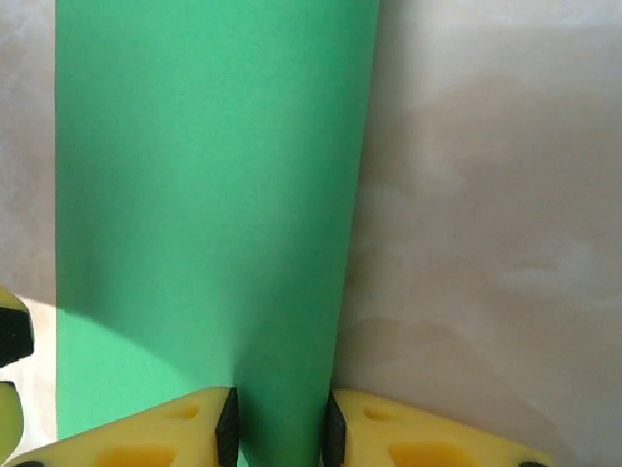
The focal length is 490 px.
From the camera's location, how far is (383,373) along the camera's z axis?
8.8 cm

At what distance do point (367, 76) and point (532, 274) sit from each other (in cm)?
3.9

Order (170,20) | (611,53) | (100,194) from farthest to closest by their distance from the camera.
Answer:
(100,194)
(170,20)
(611,53)

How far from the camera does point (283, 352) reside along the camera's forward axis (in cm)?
8.8

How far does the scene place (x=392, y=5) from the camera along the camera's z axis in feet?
0.250

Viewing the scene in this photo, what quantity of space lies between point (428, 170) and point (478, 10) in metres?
0.024

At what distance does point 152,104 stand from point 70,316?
0.222ft

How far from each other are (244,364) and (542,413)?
0.050 m

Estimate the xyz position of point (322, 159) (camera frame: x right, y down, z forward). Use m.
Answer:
(0.002, -0.012, 0.079)

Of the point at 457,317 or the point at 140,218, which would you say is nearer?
the point at 457,317

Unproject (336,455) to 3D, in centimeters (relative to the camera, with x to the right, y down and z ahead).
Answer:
(0.4, 3.8, 8.4)

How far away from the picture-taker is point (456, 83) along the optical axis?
7.4 cm

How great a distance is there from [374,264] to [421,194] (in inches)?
0.57

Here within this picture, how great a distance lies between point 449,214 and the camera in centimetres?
7.7

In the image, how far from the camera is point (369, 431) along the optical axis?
0.073 m

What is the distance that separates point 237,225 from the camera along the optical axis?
8.9 cm

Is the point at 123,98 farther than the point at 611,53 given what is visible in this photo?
Yes

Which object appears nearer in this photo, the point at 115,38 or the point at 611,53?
the point at 611,53

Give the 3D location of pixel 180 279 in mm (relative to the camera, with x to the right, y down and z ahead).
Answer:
(-27, 10, 101)

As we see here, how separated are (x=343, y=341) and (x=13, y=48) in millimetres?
119

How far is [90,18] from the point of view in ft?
0.346

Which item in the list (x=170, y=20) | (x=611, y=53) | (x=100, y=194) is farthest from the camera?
(x=100, y=194)

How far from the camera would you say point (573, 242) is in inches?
2.74
